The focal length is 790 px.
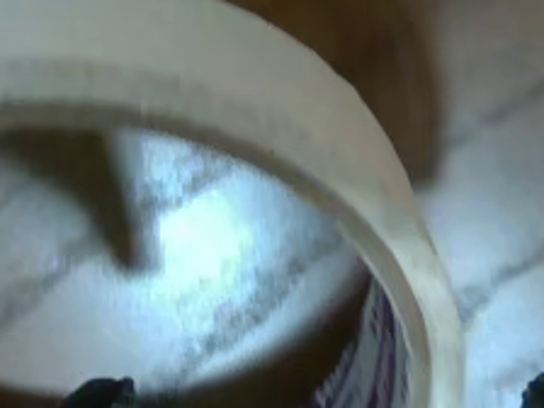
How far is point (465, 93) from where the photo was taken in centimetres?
10.1

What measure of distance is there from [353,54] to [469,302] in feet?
0.150

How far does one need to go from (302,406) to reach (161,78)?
0.075 m

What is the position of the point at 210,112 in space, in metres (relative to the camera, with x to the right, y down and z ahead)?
(-0.005, -0.008, 0.070)

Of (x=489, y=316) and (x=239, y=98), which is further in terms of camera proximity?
(x=489, y=316)

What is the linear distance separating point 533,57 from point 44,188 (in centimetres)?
6.5

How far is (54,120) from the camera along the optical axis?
0.234ft

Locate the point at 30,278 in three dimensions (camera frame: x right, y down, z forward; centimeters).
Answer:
(-3.3, 1.0, 11.2)

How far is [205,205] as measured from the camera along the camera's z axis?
0.107 metres

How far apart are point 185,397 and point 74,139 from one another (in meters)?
0.047

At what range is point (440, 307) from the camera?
83 millimetres

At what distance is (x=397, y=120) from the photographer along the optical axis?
0.102m

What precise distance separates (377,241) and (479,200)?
0.038 meters

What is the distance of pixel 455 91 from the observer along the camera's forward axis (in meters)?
0.100

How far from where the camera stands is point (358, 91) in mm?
99

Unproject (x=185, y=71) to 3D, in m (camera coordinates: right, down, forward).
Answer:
(-0.008, -0.012, 0.070)

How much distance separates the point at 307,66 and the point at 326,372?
0.056 metres

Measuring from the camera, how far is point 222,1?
0.296ft

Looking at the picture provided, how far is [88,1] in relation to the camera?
0.261 ft
